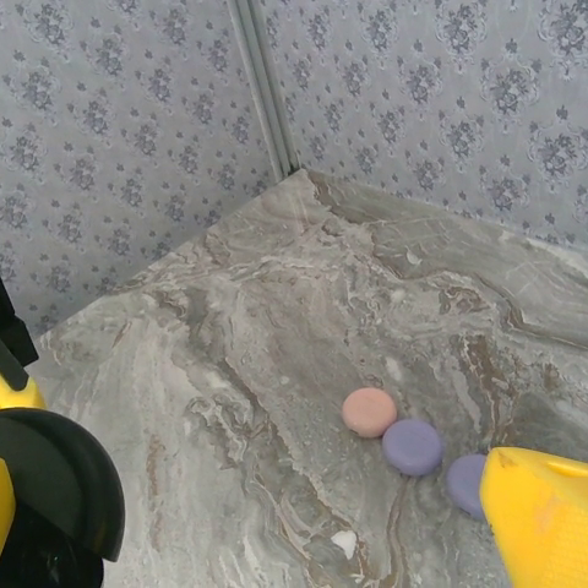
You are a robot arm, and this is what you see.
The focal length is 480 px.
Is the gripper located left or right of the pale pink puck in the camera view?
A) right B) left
B)
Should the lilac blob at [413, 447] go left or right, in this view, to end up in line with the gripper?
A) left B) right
A)
